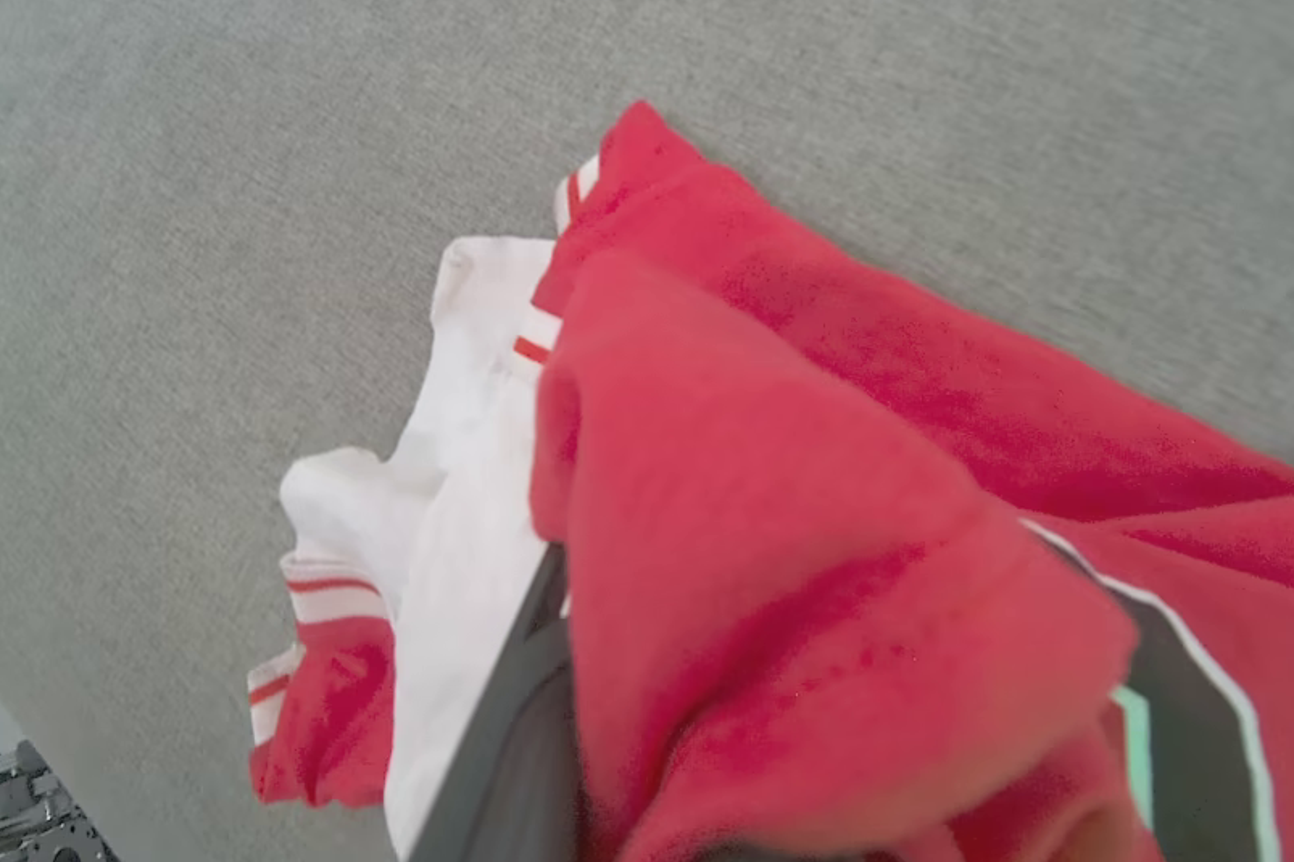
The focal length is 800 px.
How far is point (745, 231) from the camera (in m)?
0.166
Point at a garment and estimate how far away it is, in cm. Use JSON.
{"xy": [376, 513], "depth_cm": 17.2}
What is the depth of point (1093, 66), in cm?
17.3
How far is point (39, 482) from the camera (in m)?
0.265
